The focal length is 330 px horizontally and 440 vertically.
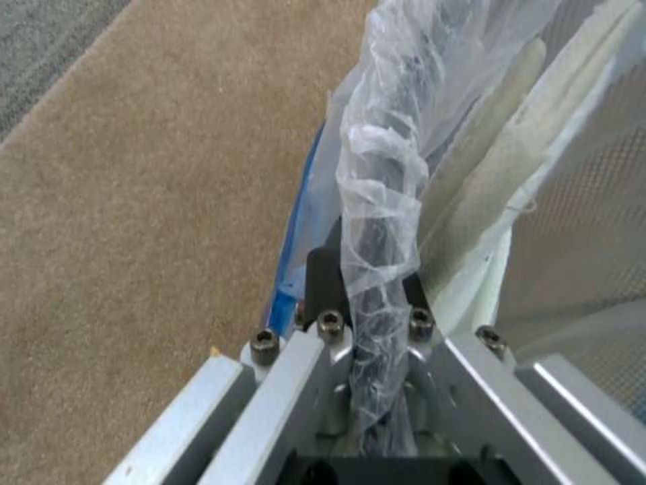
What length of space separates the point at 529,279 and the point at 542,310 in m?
0.018

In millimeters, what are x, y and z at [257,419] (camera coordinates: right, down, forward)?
(-13, 26, 66)

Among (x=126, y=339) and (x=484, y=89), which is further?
(x=126, y=339)

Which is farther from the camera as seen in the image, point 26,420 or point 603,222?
point 26,420

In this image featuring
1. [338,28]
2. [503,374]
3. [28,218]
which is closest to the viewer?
[503,374]

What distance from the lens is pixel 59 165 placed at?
0.334 meters

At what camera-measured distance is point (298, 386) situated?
2.82 inches

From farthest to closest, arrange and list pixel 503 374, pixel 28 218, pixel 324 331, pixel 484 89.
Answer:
1. pixel 28 218
2. pixel 484 89
3. pixel 324 331
4. pixel 503 374

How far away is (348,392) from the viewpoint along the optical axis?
0.324ft

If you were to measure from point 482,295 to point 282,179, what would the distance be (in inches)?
10.44

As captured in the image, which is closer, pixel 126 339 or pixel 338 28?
pixel 126 339

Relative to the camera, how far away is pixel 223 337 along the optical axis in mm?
318

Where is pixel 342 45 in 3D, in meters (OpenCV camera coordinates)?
(0.028, -0.203, 0.443)

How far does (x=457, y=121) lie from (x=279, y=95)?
1.021 feet

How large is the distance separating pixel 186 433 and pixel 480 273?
0.133 metres

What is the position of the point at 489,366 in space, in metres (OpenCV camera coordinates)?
(0.039, 0.021, 0.075)

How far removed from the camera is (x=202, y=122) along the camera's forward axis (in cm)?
37.8

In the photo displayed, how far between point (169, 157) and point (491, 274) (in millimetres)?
333

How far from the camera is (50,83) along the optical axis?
14.31 inches

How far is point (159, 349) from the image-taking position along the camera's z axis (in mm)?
305

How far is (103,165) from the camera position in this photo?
34.3 cm

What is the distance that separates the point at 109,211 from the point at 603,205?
40.0 centimetres

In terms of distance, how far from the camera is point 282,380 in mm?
74
